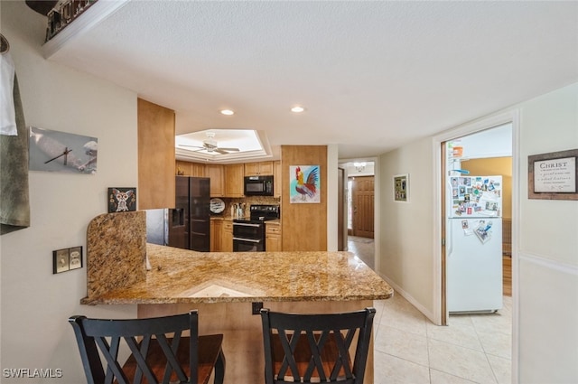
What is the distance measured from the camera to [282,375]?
1.00 m

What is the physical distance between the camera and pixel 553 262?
148 cm

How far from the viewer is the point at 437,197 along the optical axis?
257 centimetres

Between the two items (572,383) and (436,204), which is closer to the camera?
(572,383)

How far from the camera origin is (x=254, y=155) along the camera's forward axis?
443 cm

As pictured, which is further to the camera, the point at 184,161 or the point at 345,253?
the point at 184,161

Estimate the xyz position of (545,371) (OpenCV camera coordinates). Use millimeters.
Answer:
(1690, 1186, 1522)

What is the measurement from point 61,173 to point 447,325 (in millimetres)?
3578

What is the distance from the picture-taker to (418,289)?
2.93 metres

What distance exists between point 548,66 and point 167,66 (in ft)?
6.34

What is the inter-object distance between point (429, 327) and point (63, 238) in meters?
3.26

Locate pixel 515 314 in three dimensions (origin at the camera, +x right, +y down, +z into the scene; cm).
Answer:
(168, 91, 171)

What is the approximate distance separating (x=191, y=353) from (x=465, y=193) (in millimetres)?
3195

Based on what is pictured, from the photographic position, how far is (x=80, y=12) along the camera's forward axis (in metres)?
0.88

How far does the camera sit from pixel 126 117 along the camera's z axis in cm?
138

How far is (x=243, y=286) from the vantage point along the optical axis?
4.47 feet

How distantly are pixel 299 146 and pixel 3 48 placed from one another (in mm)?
2705

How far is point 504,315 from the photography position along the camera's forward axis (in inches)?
110

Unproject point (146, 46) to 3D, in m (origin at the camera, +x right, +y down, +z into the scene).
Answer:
(-0.61, -0.62, 0.99)

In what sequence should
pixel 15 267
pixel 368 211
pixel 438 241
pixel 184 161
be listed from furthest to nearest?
pixel 368 211
pixel 184 161
pixel 438 241
pixel 15 267

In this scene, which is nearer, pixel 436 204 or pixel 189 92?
pixel 189 92

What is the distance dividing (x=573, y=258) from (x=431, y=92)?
4.29ft

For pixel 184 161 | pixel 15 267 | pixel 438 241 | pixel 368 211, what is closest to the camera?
pixel 15 267
